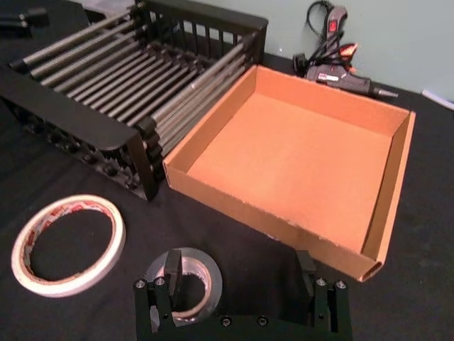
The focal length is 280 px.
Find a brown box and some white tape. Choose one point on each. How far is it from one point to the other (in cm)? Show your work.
Brown box: pixel (299, 158), depth ≈ 31.5 cm
White tape: pixel (76, 283), depth ≈ 21.5 cm
Difference in the image plane ≈ 22.3 cm
Depth difference = 31.5 - 21.5 = 10.0 cm
Distance = √(difference in the image plane² + depth difference²) = √(22.3² + 10.0²) = 24.4 cm
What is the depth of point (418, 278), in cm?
22.9
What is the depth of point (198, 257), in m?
0.23
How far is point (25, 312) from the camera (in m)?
0.21
